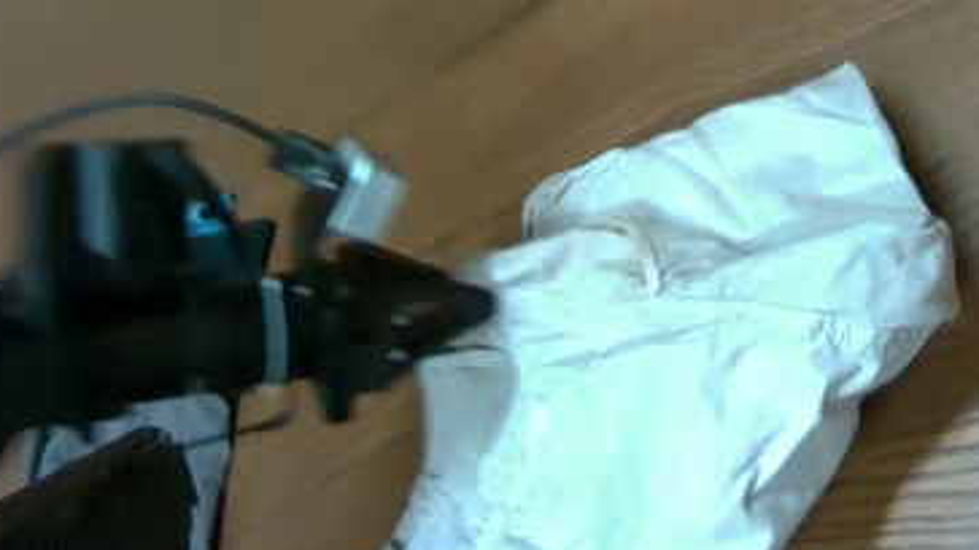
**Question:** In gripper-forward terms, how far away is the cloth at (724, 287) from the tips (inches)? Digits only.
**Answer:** 9.8

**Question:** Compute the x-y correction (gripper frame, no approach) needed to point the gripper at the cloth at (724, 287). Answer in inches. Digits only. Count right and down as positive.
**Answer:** [2.1, 5.4]

